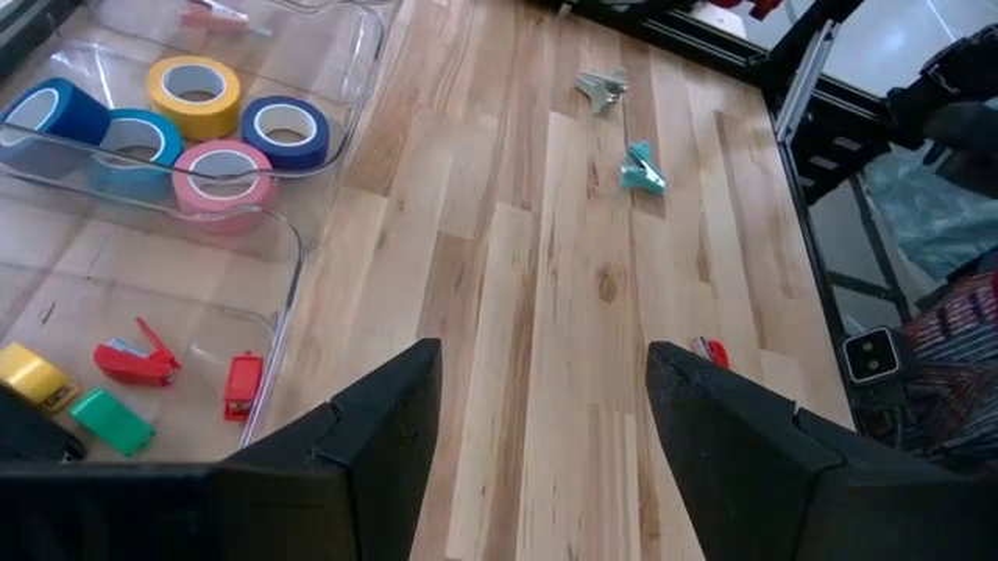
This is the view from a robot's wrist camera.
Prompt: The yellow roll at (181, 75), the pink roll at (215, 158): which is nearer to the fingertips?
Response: The pink roll

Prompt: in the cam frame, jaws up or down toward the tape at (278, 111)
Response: Up

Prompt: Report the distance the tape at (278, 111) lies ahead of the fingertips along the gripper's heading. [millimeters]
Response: 311 millimetres

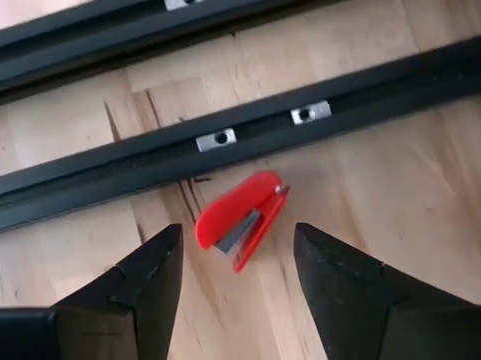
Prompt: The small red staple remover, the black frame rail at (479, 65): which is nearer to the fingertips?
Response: The small red staple remover

